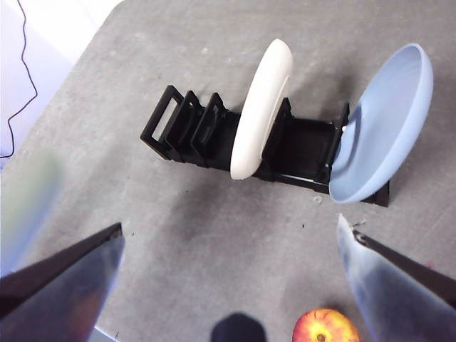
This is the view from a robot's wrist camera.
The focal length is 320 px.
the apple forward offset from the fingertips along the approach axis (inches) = 6
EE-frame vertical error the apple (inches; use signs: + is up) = -8
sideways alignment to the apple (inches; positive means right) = +4
